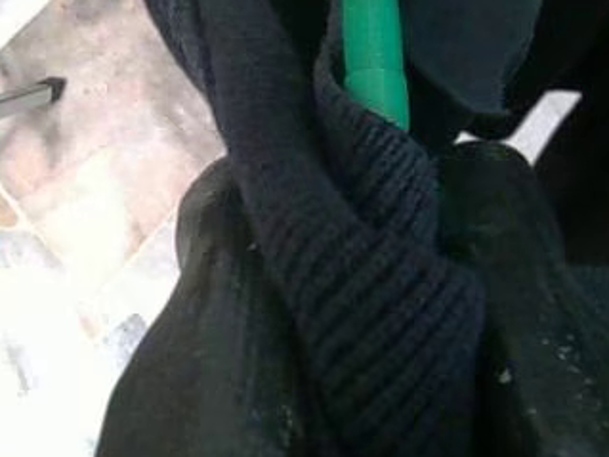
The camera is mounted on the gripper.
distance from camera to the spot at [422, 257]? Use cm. 6.1 cm
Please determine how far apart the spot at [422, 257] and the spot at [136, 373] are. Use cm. 2.5 cm
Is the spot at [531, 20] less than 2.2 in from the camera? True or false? false
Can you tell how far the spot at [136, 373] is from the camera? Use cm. 6.4 cm
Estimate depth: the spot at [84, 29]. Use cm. 91.6 cm
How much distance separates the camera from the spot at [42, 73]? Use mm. 901 mm
